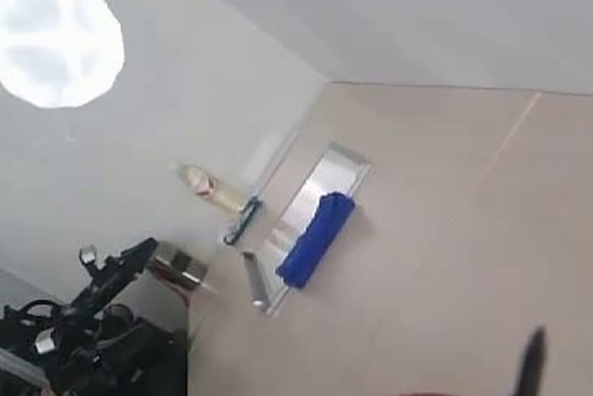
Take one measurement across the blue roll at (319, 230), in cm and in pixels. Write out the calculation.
Actual span: about 16.3 cm
Edges: (286, 284), (343, 194)
Span in the image = sqrt((343 - 286)^2 + (284 - 194)^2) = 107 px
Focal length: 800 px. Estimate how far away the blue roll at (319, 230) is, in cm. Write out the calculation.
Depth = focal length * actual span / span in the image = 800 * 16.3 / 107 = 121.9 cm
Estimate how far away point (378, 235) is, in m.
1.067
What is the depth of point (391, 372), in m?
0.791
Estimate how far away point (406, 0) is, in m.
0.903
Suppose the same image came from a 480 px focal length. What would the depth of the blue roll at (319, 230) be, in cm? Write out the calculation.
Depth = focal length * actual span / span in the image = 480 * 16.3 / 107 = 73.1 cm
